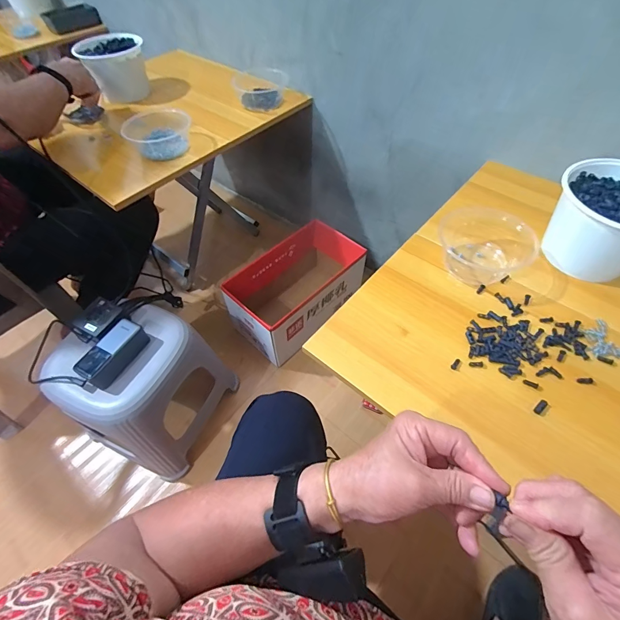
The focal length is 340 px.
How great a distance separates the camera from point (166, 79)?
919 mm

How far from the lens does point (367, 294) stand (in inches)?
19.86

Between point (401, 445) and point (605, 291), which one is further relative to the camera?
point (605, 291)

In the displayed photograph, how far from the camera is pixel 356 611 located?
11.18 inches

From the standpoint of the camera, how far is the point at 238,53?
0.938 meters

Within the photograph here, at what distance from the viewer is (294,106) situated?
871 mm

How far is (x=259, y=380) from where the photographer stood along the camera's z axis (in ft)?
3.086

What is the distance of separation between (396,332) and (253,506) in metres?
0.285

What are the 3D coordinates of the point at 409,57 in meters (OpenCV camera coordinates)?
(0.196, -0.498, 0.675)

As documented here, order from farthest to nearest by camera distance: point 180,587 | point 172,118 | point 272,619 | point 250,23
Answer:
1. point 250,23
2. point 172,118
3. point 180,587
4. point 272,619

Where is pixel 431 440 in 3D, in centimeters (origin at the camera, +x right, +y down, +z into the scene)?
(8.7, 9.3, 24.5)

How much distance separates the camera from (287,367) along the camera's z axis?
0.951m

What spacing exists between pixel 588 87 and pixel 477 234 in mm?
291

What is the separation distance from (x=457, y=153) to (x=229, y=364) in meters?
0.794

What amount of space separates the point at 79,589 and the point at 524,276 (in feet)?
1.935

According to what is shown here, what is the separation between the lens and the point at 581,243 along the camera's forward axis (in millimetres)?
469

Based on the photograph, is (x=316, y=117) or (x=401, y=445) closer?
(x=401, y=445)

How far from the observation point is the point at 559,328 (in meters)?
0.456

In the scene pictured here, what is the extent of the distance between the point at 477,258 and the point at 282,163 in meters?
0.803

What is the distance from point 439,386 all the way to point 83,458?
84.1 cm

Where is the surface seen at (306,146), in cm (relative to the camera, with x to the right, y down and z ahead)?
(-1.1, -49.4, 103.5)

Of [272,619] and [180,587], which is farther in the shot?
[180,587]

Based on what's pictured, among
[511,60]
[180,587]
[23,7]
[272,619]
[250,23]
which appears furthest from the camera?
[23,7]
